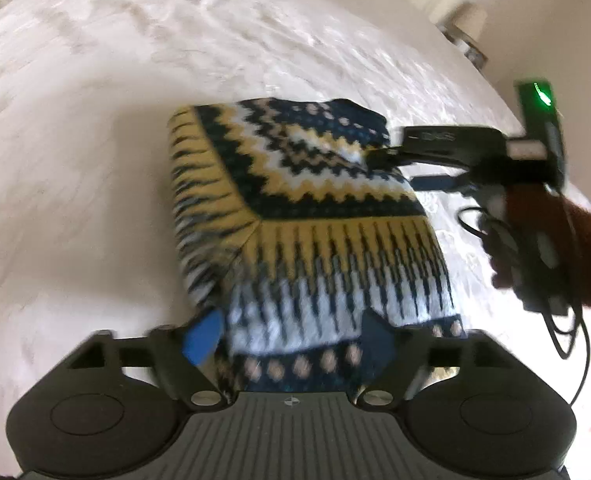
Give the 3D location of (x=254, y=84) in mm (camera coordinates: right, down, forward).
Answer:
(-46, -178, 296)

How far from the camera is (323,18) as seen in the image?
1.767 ft

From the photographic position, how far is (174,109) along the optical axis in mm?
232

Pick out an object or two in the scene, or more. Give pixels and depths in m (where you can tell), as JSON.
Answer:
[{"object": "folded knit sweater", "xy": [326, 204]}, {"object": "dark red sleeve", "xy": [548, 227]}, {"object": "white embroidered bedspread", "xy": [79, 161], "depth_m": 0.173}, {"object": "bedside stand", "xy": [462, 28], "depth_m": 1.235}]

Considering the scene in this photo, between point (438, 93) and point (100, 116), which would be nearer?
point (100, 116)

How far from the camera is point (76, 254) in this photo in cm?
14.7

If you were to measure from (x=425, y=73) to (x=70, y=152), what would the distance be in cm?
77.3

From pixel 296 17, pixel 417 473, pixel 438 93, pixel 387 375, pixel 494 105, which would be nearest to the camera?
pixel 417 473

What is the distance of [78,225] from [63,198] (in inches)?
1.08

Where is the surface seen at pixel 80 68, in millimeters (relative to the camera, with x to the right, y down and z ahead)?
(-236, -193, 211)

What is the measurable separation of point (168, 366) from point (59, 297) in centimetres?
12.3

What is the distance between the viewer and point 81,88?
200 millimetres

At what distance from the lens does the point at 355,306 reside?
179mm

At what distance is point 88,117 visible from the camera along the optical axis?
0.626 feet

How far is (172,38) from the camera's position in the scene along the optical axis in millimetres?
290

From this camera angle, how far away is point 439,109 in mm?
505

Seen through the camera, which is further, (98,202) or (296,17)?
(296,17)

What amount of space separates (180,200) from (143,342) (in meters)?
0.118
